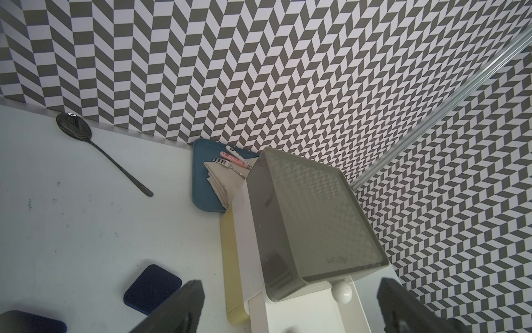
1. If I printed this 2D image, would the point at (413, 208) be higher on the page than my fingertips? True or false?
true
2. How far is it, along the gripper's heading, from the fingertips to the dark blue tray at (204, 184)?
~323 mm
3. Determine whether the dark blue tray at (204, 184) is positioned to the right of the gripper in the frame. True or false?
false
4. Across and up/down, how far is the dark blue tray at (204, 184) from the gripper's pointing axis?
180 mm to the left and 123 mm down
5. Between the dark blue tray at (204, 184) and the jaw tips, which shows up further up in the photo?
the dark blue tray at (204, 184)
